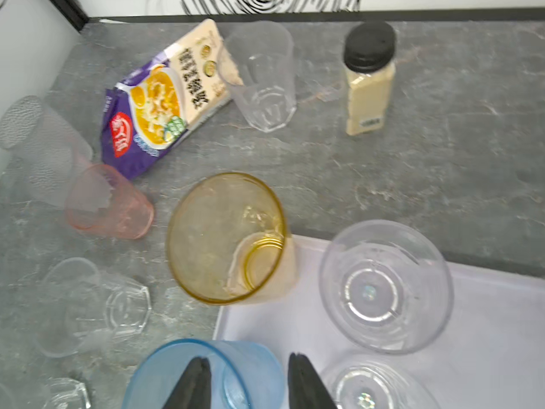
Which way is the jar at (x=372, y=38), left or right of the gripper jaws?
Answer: right
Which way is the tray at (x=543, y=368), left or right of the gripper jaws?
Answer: right
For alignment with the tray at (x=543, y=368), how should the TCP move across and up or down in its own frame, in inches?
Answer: 9.1 right / 4.7 down
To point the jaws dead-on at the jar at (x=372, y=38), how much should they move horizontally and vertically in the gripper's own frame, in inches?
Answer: 4.3 right / 3.8 up
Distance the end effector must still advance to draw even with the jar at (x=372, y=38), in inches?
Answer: 8.5
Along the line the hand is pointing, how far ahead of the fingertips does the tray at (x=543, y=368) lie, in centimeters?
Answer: 8.2
